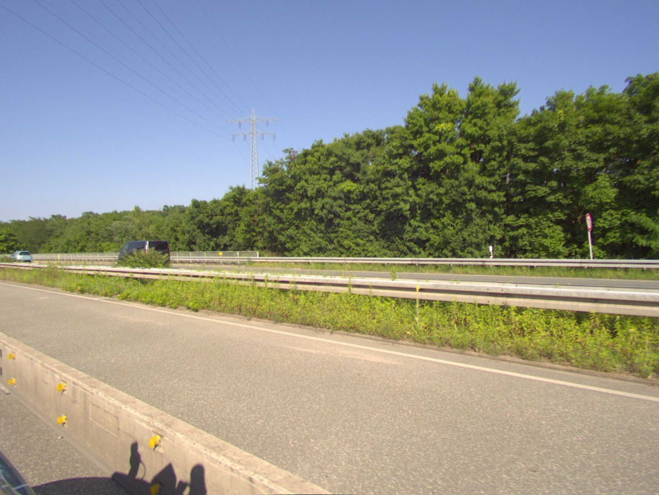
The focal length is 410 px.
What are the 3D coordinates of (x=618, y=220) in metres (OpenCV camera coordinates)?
(13.67, -1.24, 20.02)

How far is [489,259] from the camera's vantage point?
20.4m

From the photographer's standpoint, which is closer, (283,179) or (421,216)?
(421,216)

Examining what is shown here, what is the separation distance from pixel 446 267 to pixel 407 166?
21.0ft

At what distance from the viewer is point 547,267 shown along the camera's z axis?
73.7ft

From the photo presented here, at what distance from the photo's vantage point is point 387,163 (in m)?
25.9

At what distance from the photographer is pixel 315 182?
30239 mm

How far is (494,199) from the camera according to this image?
2250cm

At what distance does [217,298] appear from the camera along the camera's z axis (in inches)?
392

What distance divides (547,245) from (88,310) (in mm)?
21358

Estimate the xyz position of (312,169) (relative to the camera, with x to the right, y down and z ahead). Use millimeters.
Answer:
(-1248, -5573, 30176)

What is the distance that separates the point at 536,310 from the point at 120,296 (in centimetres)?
1142

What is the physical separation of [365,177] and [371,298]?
2068 centimetres

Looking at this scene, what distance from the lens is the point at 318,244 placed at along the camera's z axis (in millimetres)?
31312

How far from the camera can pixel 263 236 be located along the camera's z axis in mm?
40423

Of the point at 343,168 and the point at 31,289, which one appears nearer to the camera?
the point at 31,289

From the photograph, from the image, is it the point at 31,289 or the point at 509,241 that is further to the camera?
the point at 509,241

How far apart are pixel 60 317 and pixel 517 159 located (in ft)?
68.2

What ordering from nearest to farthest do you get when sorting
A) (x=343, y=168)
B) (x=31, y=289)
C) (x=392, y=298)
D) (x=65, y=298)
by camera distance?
(x=392, y=298), (x=65, y=298), (x=31, y=289), (x=343, y=168)

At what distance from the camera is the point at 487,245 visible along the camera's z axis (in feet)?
77.2

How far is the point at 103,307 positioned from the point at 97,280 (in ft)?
16.1

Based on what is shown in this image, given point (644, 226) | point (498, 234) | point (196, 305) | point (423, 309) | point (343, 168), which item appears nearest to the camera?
point (423, 309)

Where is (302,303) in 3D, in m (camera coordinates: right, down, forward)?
(-0.56, 1.10, 8.29)
